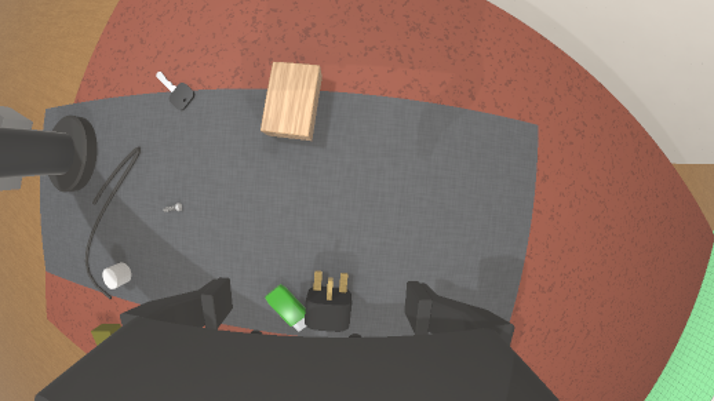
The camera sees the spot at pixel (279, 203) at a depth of 0.25 m.
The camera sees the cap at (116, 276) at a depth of 0.22 m.
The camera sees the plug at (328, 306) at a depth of 0.22 m.
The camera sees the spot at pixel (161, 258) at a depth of 0.25 m.
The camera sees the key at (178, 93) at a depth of 0.23 m.
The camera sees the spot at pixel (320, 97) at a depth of 0.25 m.
